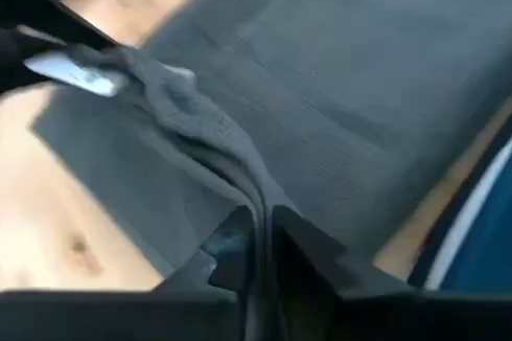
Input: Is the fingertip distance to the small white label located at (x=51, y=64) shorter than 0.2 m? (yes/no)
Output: Yes
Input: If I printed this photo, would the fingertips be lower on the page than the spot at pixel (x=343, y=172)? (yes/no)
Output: Yes
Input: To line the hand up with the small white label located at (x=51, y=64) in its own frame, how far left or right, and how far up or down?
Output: 0.093 m to the left and 0.045 m up
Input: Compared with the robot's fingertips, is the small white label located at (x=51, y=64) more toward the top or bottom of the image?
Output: Top
